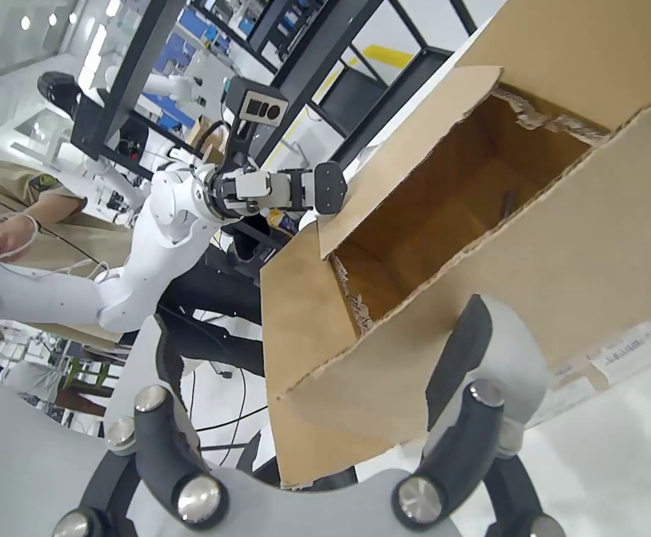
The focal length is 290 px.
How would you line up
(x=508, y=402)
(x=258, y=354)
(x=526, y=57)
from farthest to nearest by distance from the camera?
(x=258, y=354) > (x=526, y=57) > (x=508, y=402)

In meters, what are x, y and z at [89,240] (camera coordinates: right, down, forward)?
(-0.656, -0.075, 0.798)

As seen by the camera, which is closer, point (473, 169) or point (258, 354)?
point (473, 169)

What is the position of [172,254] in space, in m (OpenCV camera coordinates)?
(-0.244, -0.020, 0.466)

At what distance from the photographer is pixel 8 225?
0.660 metres

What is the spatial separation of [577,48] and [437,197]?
0.217m

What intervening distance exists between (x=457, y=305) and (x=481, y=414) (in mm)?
57

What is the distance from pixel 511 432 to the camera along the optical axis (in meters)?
0.074

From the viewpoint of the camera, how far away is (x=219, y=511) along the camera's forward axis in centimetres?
5.3

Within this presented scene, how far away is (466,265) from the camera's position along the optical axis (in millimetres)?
108

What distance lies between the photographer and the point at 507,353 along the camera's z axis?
0.256 ft

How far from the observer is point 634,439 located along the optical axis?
0.726ft

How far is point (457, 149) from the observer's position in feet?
1.238

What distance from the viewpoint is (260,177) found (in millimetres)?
333

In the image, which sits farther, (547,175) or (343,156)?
(343,156)

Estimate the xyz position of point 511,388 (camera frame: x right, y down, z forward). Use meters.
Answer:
(0.049, 0.032, 0.076)

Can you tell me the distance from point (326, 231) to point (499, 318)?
0.291 m

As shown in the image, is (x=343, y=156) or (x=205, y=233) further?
(x=343, y=156)

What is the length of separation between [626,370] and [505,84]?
0.872 ft

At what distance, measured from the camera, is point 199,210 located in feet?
1.323

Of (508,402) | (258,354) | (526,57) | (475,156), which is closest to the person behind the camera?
(508,402)

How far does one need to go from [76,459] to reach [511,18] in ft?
2.214

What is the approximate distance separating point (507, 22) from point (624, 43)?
125mm
